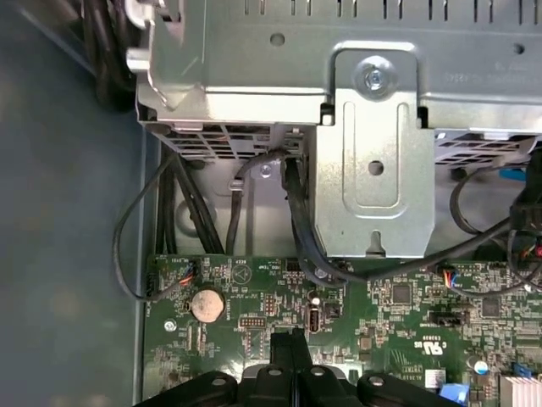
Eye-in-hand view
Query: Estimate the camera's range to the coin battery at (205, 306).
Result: I'd estimate 206mm.
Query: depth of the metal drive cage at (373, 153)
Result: The metal drive cage at (373, 153) sits about 134mm away.
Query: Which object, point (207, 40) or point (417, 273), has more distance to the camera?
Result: I'd go with point (417, 273).
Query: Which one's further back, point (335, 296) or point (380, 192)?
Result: Point (335, 296) is deeper.
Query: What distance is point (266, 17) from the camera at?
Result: Its depth is about 136mm.
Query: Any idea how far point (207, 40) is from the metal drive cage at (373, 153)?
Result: Straight line: 81mm.
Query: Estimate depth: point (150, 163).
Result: It's 211mm away.
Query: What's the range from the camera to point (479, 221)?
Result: Maybe 230mm.
